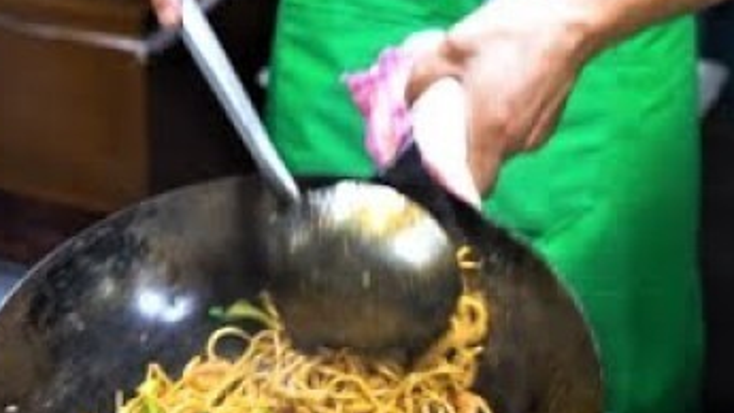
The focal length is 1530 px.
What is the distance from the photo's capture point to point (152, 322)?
3.60 ft

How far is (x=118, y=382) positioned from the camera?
107 centimetres

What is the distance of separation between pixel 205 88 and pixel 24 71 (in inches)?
9.1

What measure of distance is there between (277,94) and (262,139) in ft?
1.82

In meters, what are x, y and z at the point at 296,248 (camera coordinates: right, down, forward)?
(-0.05, 0.03, 1.09)

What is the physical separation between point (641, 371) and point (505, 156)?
449 millimetres

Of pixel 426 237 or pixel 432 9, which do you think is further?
pixel 432 9

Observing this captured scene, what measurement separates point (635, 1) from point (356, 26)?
39cm

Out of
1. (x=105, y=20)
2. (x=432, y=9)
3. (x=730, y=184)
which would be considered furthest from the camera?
(x=730, y=184)

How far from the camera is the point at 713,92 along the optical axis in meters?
2.65

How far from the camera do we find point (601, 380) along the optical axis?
0.92 meters

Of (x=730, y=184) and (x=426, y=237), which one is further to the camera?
(x=730, y=184)

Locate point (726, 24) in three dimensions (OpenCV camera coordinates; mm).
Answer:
(660, -334, 2828)

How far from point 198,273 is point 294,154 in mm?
484

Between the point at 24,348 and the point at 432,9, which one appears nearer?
the point at 24,348

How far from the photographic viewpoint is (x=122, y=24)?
173 centimetres

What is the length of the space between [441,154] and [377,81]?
140 mm

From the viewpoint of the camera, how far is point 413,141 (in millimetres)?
1065

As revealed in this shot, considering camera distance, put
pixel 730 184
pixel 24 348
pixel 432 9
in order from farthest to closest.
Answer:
pixel 730 184
pixel 432 9
pixel 24 348

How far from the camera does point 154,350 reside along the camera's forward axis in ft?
3.59

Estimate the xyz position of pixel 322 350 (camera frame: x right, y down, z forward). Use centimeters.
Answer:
(-3, 10, 110)

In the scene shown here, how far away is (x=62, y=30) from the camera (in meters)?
1.75

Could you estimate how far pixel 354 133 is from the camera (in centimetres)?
152
